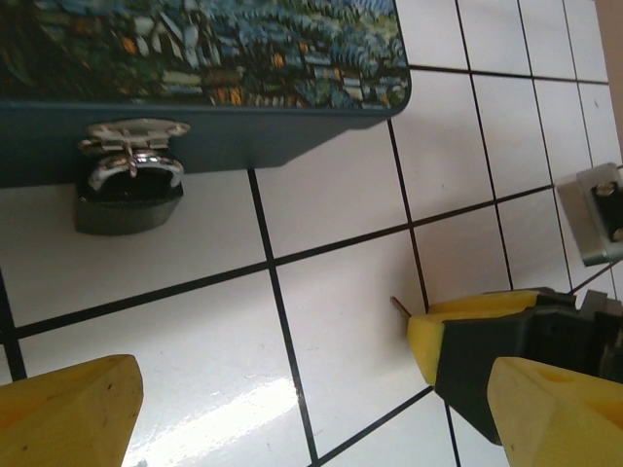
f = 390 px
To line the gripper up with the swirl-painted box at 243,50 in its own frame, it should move 1.8 cm left and 7.1 cm up.
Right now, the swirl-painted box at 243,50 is 8.2 cm from the gripper tips.
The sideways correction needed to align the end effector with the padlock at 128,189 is 5.7 cm left.
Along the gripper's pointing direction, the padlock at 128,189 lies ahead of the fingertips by 4.3 cm.
